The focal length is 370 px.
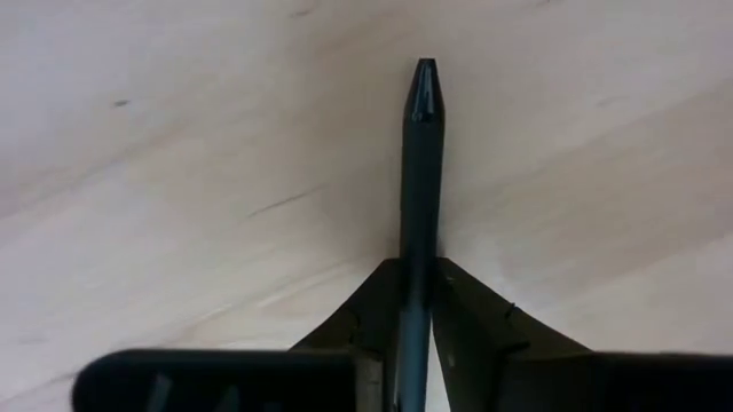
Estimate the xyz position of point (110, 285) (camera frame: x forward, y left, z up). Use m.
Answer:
(0.087, 0.061, -0.018)

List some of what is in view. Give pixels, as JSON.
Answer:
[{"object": "stick", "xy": [418, 196]}]

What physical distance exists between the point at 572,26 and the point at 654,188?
39mm

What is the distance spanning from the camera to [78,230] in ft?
0.266

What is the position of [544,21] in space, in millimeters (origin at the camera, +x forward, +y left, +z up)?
(63, -30, 32)

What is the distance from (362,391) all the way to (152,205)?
0.065m

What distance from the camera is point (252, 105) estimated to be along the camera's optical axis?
0.070m

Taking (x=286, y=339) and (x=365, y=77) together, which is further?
(x=286, y=339)

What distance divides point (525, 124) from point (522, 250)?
28 mm

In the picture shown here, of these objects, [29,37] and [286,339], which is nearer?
[29,37]

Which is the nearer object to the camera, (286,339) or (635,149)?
(635,149)

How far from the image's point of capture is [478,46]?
0.212ft

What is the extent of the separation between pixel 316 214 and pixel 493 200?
3.7 cm

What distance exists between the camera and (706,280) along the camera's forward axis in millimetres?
85

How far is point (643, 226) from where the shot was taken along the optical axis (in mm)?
80

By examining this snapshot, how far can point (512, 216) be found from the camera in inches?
3.12

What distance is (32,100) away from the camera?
7.0 cm

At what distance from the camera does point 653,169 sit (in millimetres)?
75
